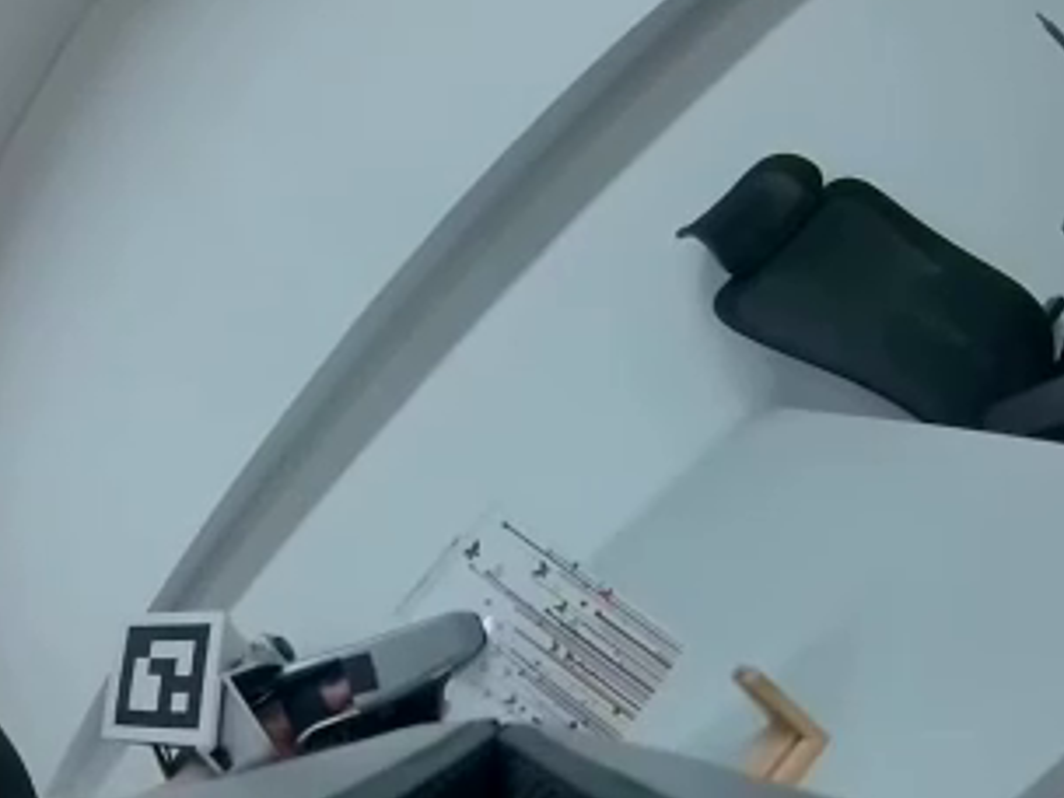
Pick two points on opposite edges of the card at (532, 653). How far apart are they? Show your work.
Actual size: about 14.1 cm
Endpoints: (423, 580), (636, 722)
Size in the image = sqrt((636 - 423)^2 + (722 - 580)^2) = 256 px
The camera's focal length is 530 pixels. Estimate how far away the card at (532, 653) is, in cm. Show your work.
Depth = focal length * actual size / size in the image = 530 * 14.1 / 256 = 29.2 cm
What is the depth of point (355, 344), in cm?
111.0
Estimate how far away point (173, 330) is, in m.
1.137
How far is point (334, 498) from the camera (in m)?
1.265
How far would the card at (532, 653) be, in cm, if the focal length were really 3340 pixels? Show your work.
Depth = focal length * actual size / size in the image = 3340 * 14.1 / 256 = 184.0 cm
